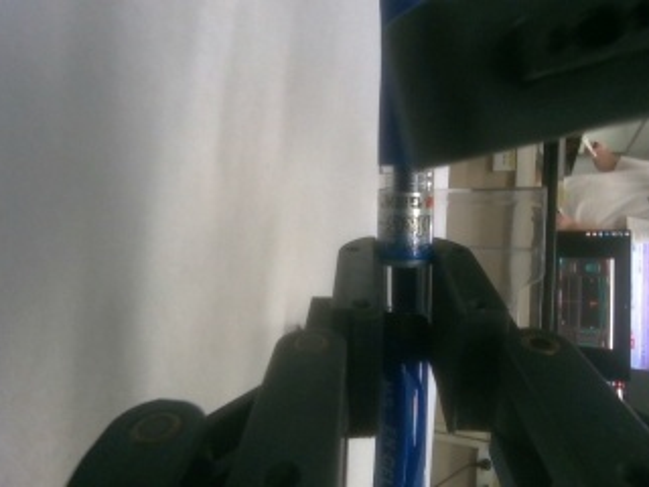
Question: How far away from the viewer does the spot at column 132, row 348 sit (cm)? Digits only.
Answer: 11.7

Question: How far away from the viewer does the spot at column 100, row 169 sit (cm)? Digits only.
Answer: 10.7

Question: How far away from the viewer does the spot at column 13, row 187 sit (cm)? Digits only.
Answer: 9.0

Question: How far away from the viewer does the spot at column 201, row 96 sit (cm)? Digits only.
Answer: 13.6

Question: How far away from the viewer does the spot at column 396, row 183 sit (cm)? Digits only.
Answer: 8.7

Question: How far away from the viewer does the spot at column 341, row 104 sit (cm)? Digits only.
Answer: 22.6

